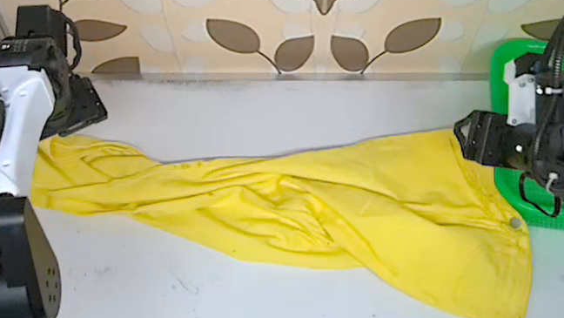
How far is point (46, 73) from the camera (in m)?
0.679
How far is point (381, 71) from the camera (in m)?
1.240
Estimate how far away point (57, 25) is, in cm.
78.1
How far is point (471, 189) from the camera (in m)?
1.033
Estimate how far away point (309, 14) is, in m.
1.155
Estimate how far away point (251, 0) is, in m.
1.129
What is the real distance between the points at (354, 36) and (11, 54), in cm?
68.4
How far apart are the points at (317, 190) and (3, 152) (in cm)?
52.7
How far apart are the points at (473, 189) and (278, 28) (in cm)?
45.3
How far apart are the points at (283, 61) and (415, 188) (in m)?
0.376
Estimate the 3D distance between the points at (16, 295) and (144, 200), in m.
0.478
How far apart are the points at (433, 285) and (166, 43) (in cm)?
63.9
